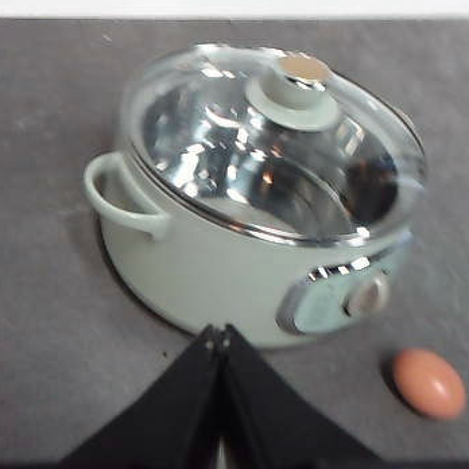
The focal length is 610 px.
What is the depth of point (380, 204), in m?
0.50
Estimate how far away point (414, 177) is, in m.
0.48
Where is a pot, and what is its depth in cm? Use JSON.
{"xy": [235, 235], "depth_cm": 38.0}
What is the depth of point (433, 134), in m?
0.79
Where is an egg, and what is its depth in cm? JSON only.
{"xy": [431, 383], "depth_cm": 46.3}
